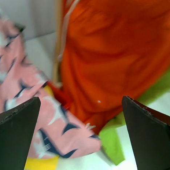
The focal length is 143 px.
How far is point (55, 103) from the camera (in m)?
0.385
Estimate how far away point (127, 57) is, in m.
0.294
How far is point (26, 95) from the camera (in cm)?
37.4
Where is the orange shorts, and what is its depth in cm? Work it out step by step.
Pixel: (121, 60)
Edge pixels: (78, 3), (158, 78)
Span in pixels = √((158 − 78)² + (78 − 3)²) = 110 px
Physical span ≈ 24.6 cm
Distance = focal length × physical span ÷ span in pixels = 143 × 24.6 ÷ 110 = 32.0 cm
